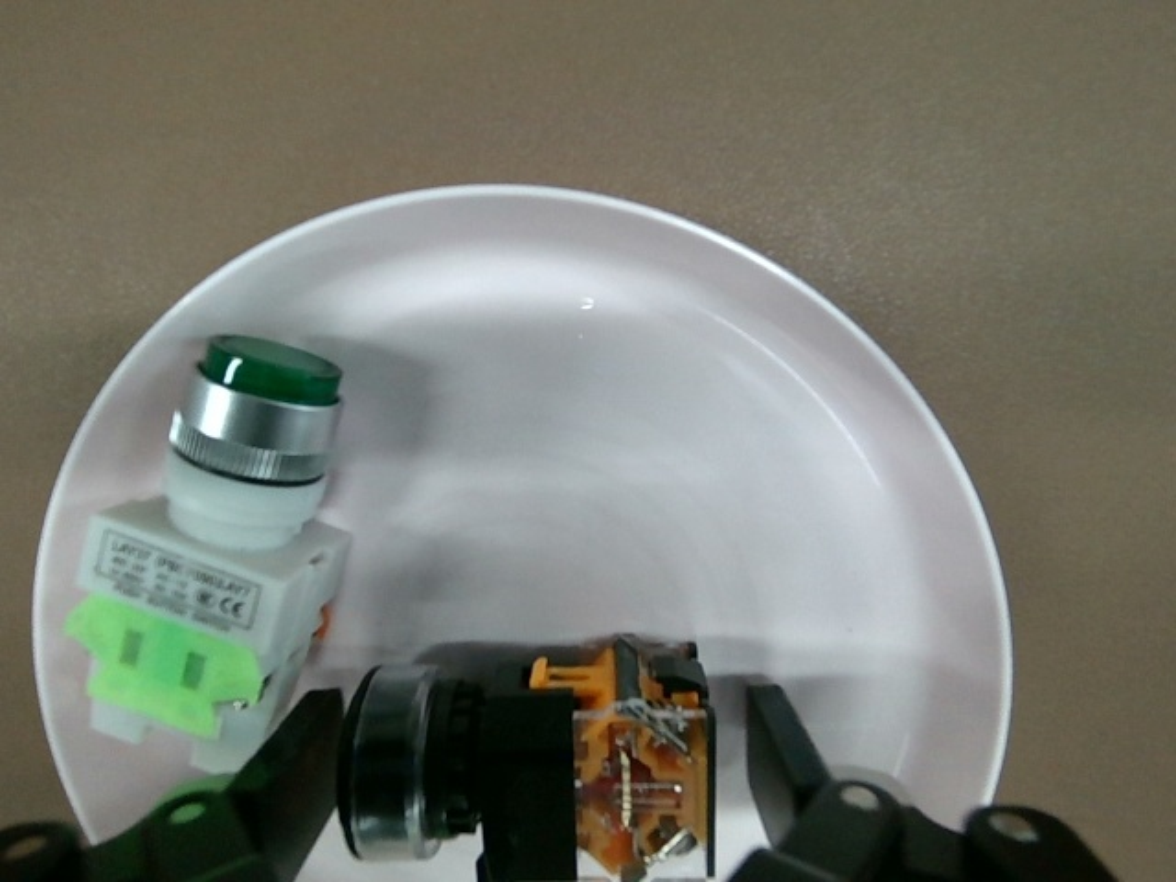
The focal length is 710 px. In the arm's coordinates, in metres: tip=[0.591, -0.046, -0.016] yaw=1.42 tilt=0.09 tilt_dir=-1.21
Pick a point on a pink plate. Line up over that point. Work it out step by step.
Pink plate: at (772, 460)
Where the gripper would land: (545, 702)
Gap right in the image ≈ 0.048 m
Gap up in the image ≈ 0.059 m
Image right, in the arm's axes = (cos(yaw), sin(yaw)) = (cos(1.42), sin(1.42)) = (0.150, 0.989)
Image up, in the arm's axes = (-sin(yaw), cos(yaw)) = (-0.989, 0.150)
Move = gap right * image right + gap up * image up = 0.048 * (0.150, 0.989) + 0.059 * (-0.989, 0.150) = (-0.051, 0.056) m
Target = tip + move = (0.591, -0.046) + (-0.051, 0.056) = (0.540, 0.010) m
Length of the move = sqrt((-0.051)^2 + 0.056^2) = 0.076 m
Lined up to begin with (within 0.02 m)? 0.076 >= 0.02, so no
